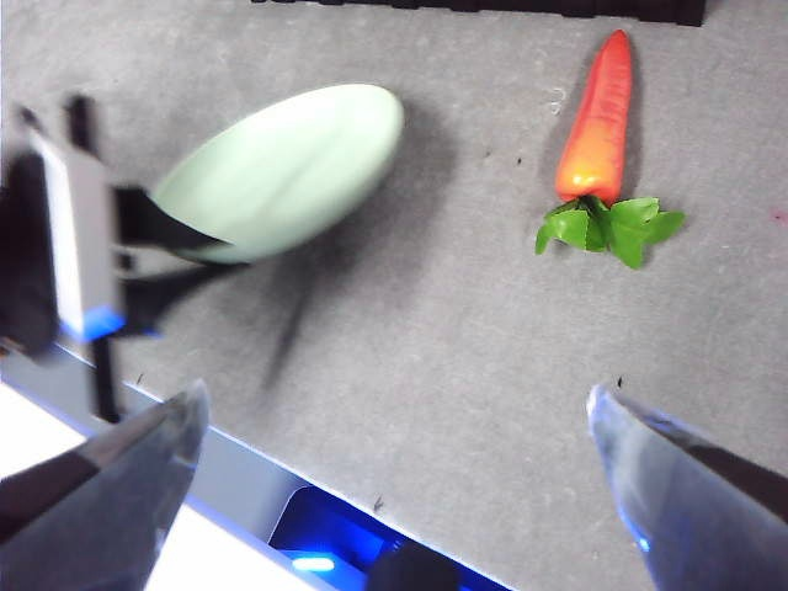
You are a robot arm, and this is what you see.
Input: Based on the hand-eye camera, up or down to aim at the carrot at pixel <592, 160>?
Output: Up.
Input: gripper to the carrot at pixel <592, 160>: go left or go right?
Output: Right.
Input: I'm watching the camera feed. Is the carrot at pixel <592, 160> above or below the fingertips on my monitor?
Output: Above.
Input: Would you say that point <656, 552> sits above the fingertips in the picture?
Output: No.
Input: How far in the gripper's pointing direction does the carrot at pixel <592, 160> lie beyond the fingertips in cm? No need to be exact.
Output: 23 centimeters.
